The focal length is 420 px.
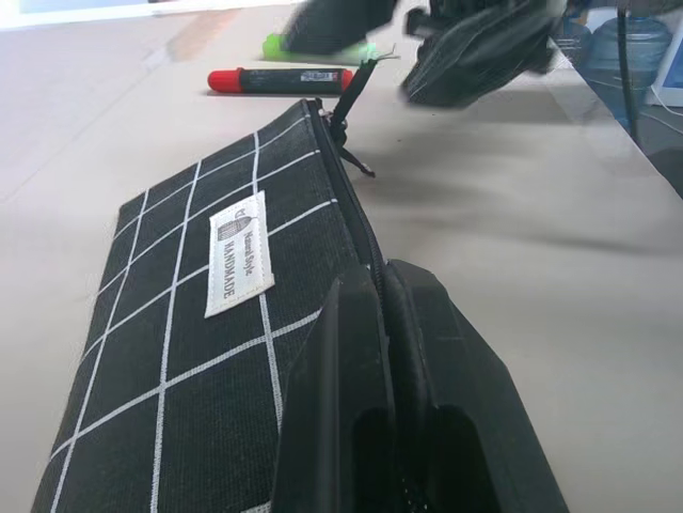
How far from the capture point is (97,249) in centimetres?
24.1

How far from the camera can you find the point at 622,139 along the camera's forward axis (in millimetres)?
253

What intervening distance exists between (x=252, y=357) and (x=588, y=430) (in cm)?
10.7

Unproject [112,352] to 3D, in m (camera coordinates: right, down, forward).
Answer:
(-0.087, 0.036, 0.159)

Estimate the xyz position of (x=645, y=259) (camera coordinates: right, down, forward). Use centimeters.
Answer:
(13.1, 0.1, 18.0)

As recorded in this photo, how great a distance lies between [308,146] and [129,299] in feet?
0.328

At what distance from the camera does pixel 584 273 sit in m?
0.177

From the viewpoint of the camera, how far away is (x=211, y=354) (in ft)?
0.418

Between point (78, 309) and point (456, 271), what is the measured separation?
18.3cm

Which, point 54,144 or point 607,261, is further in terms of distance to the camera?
point 54,144

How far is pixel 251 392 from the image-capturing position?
0.112 m

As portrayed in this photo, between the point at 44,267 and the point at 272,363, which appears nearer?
the point at 272,363

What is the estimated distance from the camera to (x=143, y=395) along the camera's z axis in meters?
0.131

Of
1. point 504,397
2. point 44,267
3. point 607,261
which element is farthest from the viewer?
point 44,267

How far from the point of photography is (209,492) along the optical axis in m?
0.099

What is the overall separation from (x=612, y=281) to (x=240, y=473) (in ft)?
0.523

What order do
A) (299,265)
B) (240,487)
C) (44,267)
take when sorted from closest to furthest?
(240,487)
(299,265)
(44,267)

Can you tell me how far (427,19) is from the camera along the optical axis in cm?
19.0

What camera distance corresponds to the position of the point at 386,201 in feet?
0.752

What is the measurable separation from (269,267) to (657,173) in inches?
8.54

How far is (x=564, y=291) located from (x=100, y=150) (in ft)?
1.126

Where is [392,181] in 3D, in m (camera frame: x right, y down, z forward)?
(0.029, -0.044, 0.243)
